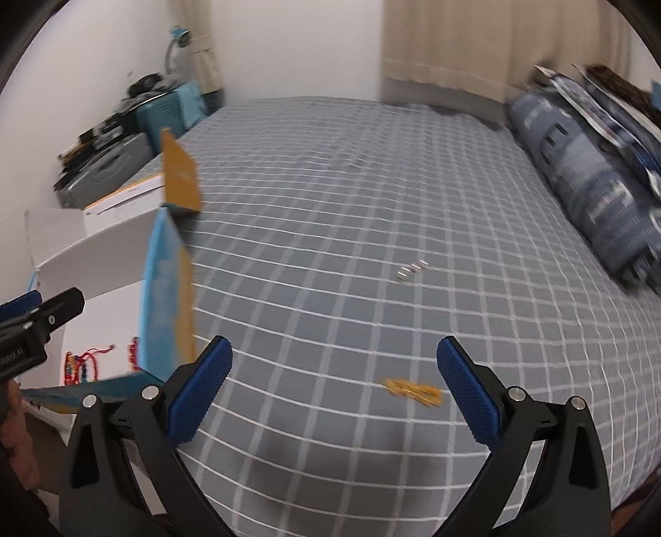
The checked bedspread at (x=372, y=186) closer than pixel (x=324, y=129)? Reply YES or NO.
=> YES
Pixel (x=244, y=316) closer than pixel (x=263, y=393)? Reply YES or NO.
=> NO
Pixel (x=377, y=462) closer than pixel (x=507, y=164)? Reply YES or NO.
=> YES
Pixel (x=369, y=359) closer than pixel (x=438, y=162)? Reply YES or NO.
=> YES
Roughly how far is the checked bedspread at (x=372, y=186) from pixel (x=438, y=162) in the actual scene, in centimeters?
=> 27.5 cm
